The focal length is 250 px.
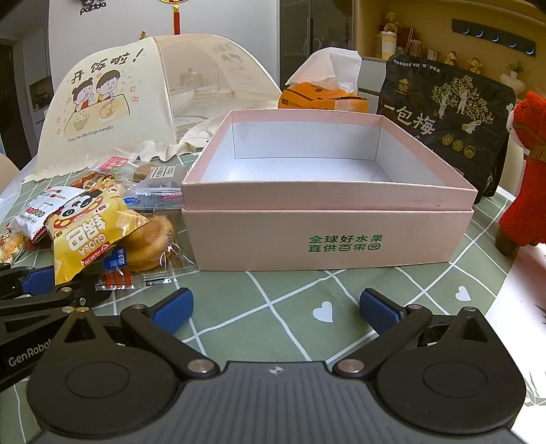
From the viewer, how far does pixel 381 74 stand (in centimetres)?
108.9

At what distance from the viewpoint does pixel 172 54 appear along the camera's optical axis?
506mm

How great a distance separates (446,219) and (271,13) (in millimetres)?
2212

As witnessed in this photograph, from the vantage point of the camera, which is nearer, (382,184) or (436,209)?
(382,184)

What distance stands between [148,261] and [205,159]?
0.269ft

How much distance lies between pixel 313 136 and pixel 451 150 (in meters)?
0.191

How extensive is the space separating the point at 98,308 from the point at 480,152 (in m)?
0.417

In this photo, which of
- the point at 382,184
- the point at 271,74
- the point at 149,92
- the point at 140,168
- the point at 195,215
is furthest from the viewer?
the point at 271,74

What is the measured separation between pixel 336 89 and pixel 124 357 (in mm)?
447

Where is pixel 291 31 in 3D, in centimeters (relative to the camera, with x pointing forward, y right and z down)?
(150.6, 11.6, -151.4)

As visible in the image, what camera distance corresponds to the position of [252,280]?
6.54 inches

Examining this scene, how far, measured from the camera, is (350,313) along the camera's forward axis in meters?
0.145

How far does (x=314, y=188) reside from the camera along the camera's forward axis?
125 mm

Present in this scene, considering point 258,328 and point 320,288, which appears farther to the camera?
point 320,288

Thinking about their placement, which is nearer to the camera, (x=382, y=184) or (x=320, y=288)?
(x=382, y=184)

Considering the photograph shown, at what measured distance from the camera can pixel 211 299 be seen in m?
0.154

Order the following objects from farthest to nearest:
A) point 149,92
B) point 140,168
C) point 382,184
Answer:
point 149,92 → point 140,168 → point 382,184

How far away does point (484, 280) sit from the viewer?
0.509 ft

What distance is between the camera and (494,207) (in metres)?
0.246

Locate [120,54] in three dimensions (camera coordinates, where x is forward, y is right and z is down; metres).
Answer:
(0.340, -0.305, -0.345)

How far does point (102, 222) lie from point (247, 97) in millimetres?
565

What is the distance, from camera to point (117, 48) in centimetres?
34.6

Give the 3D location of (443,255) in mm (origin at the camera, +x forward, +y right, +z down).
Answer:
(170, 132, 20)
